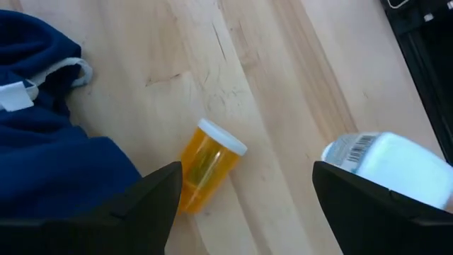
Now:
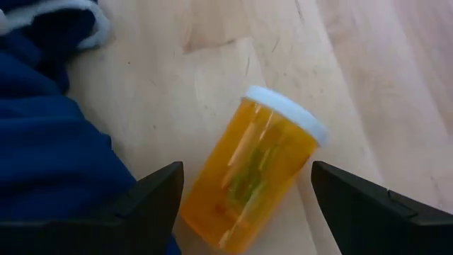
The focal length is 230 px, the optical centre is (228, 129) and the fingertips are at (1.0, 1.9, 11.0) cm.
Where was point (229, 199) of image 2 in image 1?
[189, 182]
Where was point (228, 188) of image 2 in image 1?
[188, 175]
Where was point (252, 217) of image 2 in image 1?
[203, 192]
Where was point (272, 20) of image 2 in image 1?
[204, 58]
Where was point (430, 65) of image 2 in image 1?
[307, 84]
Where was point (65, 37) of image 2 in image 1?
[63, 82]
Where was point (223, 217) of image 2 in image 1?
[186, 192]
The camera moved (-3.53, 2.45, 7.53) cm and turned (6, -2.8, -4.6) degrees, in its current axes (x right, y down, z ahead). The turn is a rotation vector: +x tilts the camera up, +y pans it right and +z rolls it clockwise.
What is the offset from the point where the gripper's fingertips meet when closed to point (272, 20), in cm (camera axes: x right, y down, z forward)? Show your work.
In image 1: (204, 58)
Lens distortion: small
Without the rotation = (204, 58) rotated by (-6, 2.8, 4.6) degrees = (220, 83)
Parallax in y = 83 − 20 = 63 px
Pixels from centre = 83 − 129 = -46 px
Depth = (focal length × move down − pixels from centre × move ahead) / parallax = (230 × 2.45 − (-46) × 7.53) / 63 = (563.5 − (-346.38)) / 63 = 909.88 / 63 = 14.4 cm
Right of the camera = (x − centre x) × depth / focal length = (272 − 228) × 14.4 / 230 = 2.8 cm
Down from the camera = (y − centre y) × depth / focal length = (20 − 129) × 14.4 / 230 = -6.8 cm
From the fingertips = (right, down, depth) − fingertips = (2.8, -6.8, 14.4) − (1.0, 1.9, 11.0) = (1.8, -8.7, 3.4) cm
Would closing now pinch that exact spot? no
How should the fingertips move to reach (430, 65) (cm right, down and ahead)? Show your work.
In image 1: (307, 84)
Lens distortion: small
Without the rotation = (307, 84) rotated by (-6, 2.8, 4.6) degrees = (321, 115)
Parallax in x = 321 − 430 = -109 px
Pixels from centre = 321 − 228 = 93 px
Depth = (focal length × move right − pixels from centre × move ahead) / parallax = (230 × (-3.53) − 93 × 7.53) / (-109) = (-811.9 − 700.29) / (-109) = -1512.19 / (-109) = 13.9 cm
Right of the camera ≈ 12.4 cm
Down from the camera ≈ -3.9 cm
From the fingertips = (right, down, depth) − fingertips = (12.4, -3.9, 13.9) − (1.0, 1.9, 11.0) = (11.4, -5.8, 2.9) cm
Would closing now pinch that exact spot? no
